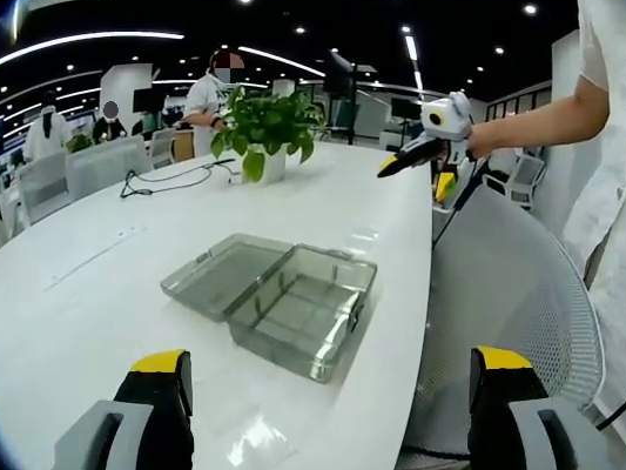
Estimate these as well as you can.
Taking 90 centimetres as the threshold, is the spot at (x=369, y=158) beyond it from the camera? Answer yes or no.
Yes.

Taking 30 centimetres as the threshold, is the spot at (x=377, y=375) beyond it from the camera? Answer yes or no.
No.

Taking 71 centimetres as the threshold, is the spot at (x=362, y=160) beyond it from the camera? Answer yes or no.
Yes.

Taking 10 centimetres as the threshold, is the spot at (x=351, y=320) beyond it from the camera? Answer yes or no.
Yes.

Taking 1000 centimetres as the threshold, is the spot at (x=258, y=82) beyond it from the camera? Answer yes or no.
No.

